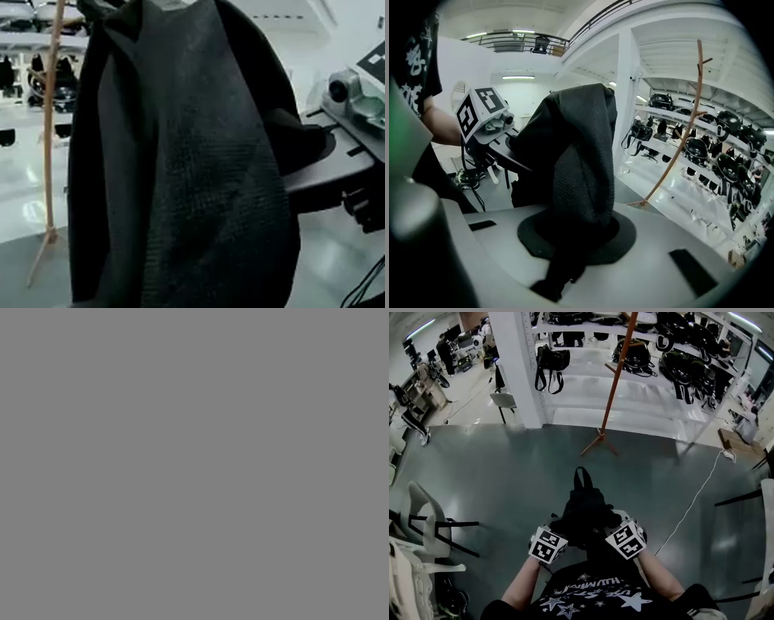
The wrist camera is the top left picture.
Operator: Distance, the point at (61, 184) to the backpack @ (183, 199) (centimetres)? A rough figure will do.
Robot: 141 cm
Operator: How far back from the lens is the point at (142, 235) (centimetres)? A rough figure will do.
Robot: 8 cm
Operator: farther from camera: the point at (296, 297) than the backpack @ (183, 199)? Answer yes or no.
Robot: yes
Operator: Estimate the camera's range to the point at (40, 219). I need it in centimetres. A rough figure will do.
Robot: 128 cm
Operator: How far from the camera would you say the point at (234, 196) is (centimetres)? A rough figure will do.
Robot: 8 cm
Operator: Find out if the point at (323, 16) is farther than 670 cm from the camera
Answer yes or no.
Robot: no
